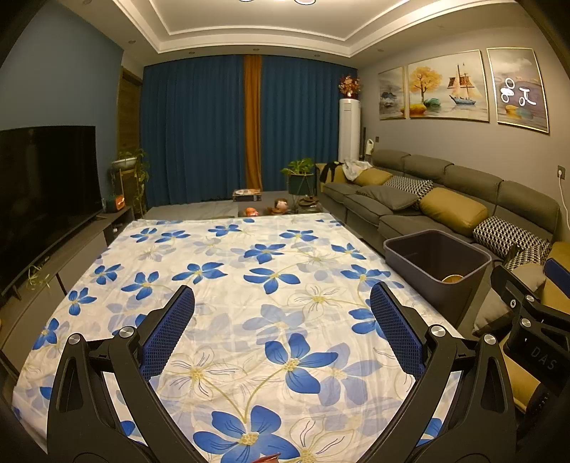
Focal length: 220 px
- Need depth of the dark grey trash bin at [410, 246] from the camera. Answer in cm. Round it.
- 52 centimeters.
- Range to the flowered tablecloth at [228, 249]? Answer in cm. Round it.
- 55 centimeters.
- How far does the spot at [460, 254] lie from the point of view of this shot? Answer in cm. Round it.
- 44 centimeters.
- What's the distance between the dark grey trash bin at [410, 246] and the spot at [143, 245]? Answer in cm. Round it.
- 77 centimeters.
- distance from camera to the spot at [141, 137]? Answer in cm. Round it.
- 272 centimeters.
